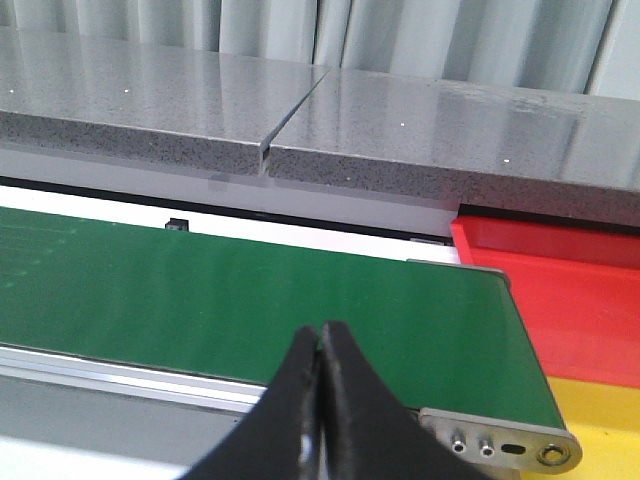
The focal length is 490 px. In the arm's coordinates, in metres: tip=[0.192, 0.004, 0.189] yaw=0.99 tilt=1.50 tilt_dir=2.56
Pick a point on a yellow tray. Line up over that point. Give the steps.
Yellow tray: at (600, 419)
Going straight down, the gripper lands: below the picture
Error right in the picture ≈ 0.200 m
Error up in the picture ≈ 0.162 m
Picture right, in the arm's axes = (cos(yaw), sin(yaw)) = (cos(0.99), sin(0.99)) = (0.549, 0.836)
Picture up, in the arm's axes = (-sin(yaw), cos(yaw)) = (-0.836, 0.549)
Move = error right × picture right + error up × picture up = 0.200 × (0.549, 0.836) + 0.162 × (-0.836, 0.549) = (-0.026, 0.256) m
Target = tip + move = (0.192, 0.004) + (-0.026, 0.256) = (0.166, 0.260) m
Distance to move = √((-0.026)² + 0.256²) = 0.257 m
Lined up before moving (within 0.02 m)? 0.257 ≥ 0.02, so no
